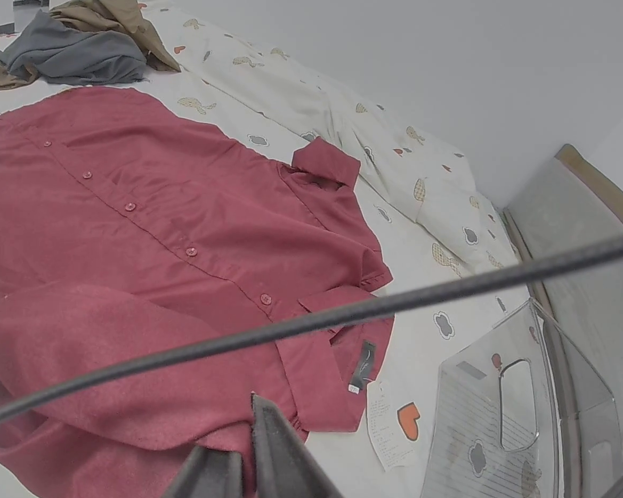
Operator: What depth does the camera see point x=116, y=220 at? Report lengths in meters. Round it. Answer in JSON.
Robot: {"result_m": 0.25}
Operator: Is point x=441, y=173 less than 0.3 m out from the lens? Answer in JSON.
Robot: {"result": false}
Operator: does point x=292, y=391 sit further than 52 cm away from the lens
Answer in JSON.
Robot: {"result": false}
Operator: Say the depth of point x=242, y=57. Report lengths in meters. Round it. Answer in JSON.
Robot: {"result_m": 0.68}
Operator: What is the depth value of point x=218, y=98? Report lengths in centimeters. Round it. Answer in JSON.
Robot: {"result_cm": 60}
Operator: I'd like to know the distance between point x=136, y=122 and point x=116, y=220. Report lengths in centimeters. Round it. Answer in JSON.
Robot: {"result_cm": 21}
